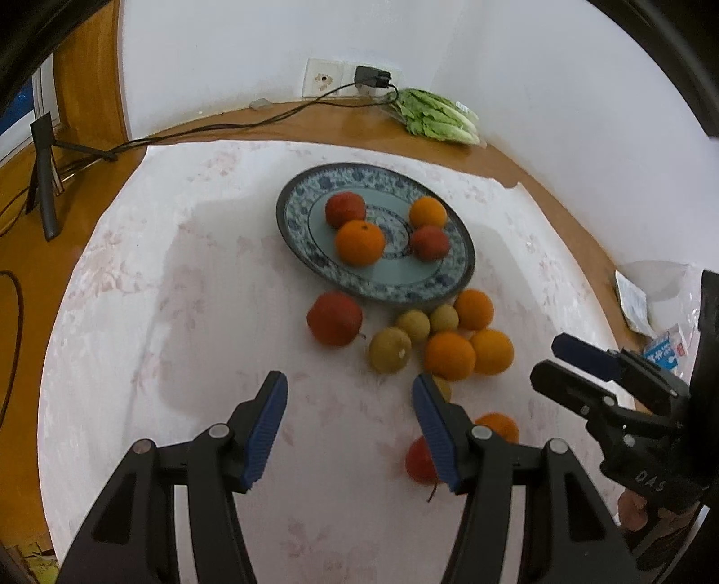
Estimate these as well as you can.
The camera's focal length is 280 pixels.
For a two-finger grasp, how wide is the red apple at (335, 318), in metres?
Something like 0.030m.
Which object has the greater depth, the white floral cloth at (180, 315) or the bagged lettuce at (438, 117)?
The bagged lettuce is further away.
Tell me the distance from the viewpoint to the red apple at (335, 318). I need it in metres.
Roughly 0.153m from the viewpoint.
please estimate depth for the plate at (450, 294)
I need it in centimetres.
It's 19.4cm away.
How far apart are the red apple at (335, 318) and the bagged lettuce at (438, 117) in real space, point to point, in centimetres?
Estimated: 48.7cm.
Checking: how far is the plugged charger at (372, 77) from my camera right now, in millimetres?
Its depth is about 403mm.
